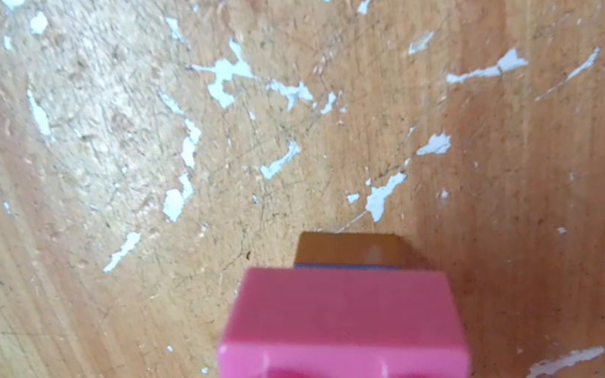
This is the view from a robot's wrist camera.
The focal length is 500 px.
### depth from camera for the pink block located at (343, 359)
6.7 cm

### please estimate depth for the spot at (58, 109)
15.8 cm

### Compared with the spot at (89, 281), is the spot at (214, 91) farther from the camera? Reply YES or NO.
NO

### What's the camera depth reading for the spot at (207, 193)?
16.1 cm

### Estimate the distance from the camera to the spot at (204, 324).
17.9 cm

